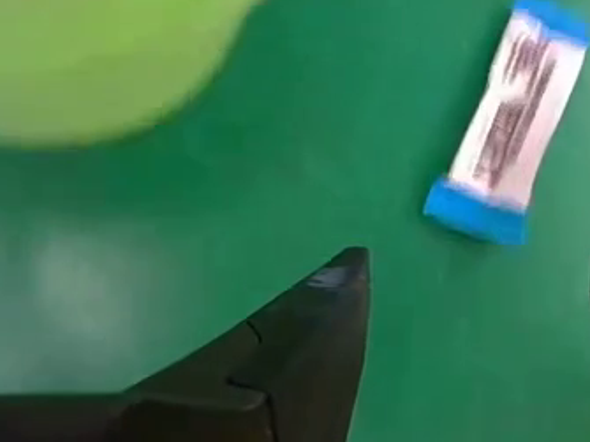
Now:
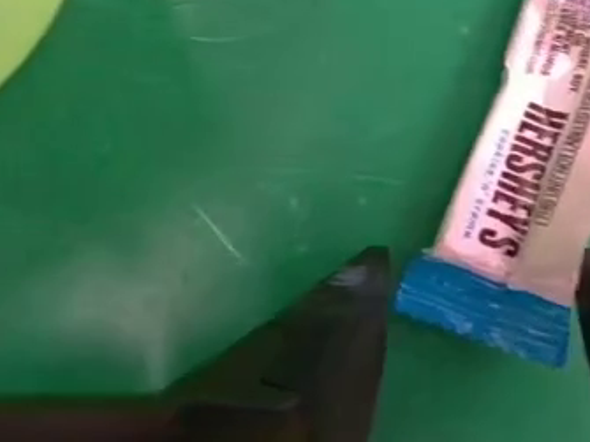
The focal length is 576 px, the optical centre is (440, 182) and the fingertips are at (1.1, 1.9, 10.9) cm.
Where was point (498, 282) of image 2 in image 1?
[483, 202]
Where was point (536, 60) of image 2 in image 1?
[506, 77]
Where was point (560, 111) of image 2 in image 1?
[523, 105]
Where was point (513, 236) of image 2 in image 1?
[494, 174]
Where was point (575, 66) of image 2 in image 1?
[527, 81]
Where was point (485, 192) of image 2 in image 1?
[477, 149]
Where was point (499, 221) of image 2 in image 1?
[484, 166]
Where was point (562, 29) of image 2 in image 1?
[521, 59]
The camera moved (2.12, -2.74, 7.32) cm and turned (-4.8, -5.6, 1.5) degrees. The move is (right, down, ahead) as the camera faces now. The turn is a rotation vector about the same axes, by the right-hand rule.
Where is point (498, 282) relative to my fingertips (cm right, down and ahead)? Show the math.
In image 1: (483, 202)
Lens distortion: small
With the camera's turn undone = (483, 202) rotated by (4.8, 5.6, -1.5) degrees = (540, 152)
Disparity in y = 152 − 282 = -130 px
Pixels from centre = 152 − 182 = -30 px
Depth = (focal length × move down − pixels from centre × move ahead) / disparity = (576 × (-2.74) − (-30) × 7.32) / (-130) = (-1578.24 − (-219.6)) / (-130) = -1358.64 / (-130) = 10.5 cm
Right of the camera = (x − centre x) × depth / focal length = (498 − 440) × 10.5 / 576 = 1.1 cm
Down from the camera = (y − centre y) × depth / focal length = (282 − 182) × 10.5 / 576 = 1.8 cm
From the fingertips = (right, down, depth) − fingertips = (1.1, 1.8, 10.5) − (1.1, 1.9, 10.9) = (0.0, -0.1, -0.4) cm
Between the fingers? yes
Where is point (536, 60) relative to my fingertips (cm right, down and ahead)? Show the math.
In image 1: (506, 77)
Lens distortion: small
With the camera's turn undone = (506, 77) rotated by (4.8, 5.6, -1.5) degrees = (562, 22)
Disparity in y = 22 − 60 = -38 px
Pixels from centre = 22 − 182 = -160 px
Depth = (focal length × move down − pixels from centre × move ahead) / disparity = (576 × (-2.74) − (-160) × 7.32) / (-38) = (-1578.24 − (-1171.2)) / (-38) = -407.04 / (-38) = 10.7 cm
Right of the camera = (x − centre x) × depth / focal length = (536 − 440) × 10.7 / 576 = 1.8 cm
Down from the camera = (y − centre y) × depth / focal length = (60 − 182) × 10.7 / 576 = -2.3 cm
From the fingertips = (right, down, depth) − fingertips = (1.8, -2.3, 10.7) − (1.1, 1.9, 10.9) = (0.7, -4.2, -0.2) cm
Between the fingers? no
